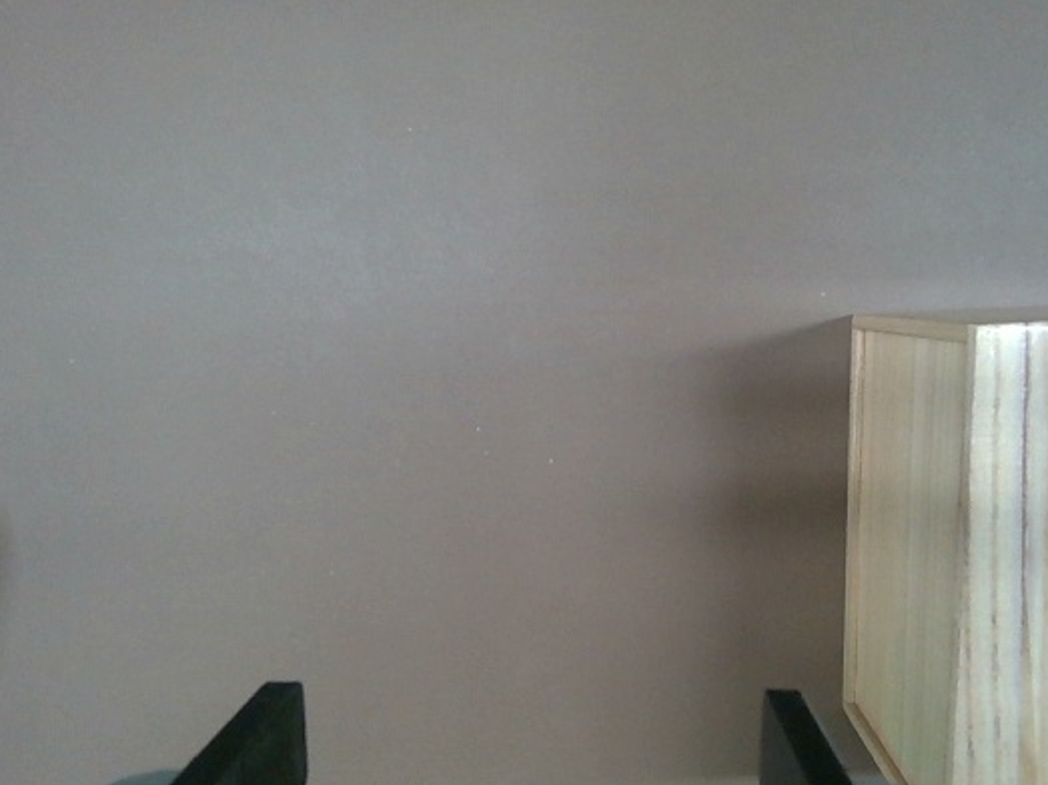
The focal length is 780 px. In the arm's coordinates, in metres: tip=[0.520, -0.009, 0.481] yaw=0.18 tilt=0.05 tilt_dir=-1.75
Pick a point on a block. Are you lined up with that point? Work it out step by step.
Block: at (1032, 591)
Spot straight below the gripper: (582, 434)
Error right in the picture ≈ 0.264 m
Error up in the picture ≈ -0.070 m
Picture right, in the arm's axes = (cos(yaw), sin(yaw)) = (cos(0.18), sin(0.18)) = (0.984, 0.179)
Picture up, in the arm's axes = (-sin(yaw), cos(yaw)) = (-0.179, 0.984)
Move = error right · picture right + error up · picture up = 0.264 · (0.984, 0.179) + (-0.070) · (-0.179, 0.984) = (0.272, -0.022) m
New position = tip + move = (0.520, -0.009) + (0.272, -0.022) = (0.792, -0.031) m
Distance to move = √(0.272² + (-0.022)²) = 0.273 m
Lined up (within 0.02 m)? 0.273 ≥ 0.02, so no
